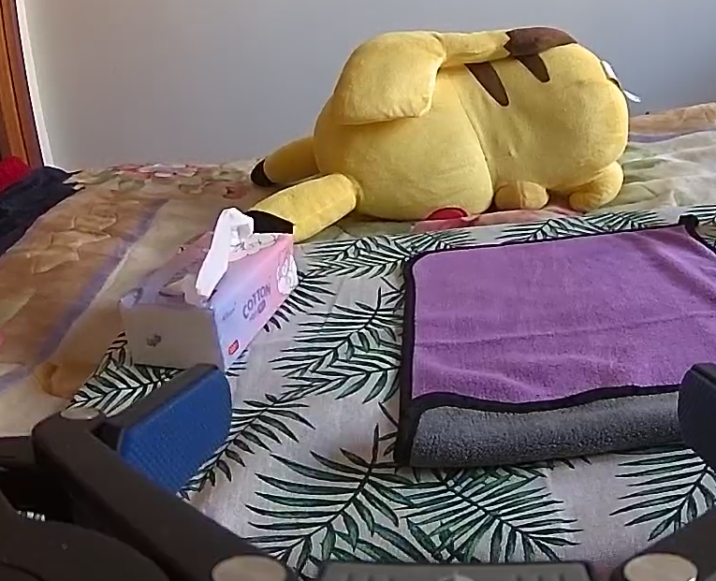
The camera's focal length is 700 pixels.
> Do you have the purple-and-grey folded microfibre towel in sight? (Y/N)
Y
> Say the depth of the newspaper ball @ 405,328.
I'd need a view that shows the newspaper ball, and this one doesn't.
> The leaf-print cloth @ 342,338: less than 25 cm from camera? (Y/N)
N
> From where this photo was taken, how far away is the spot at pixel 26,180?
I'd say 98 cm.
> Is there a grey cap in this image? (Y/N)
N
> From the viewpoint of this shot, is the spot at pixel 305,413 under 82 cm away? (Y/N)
Y
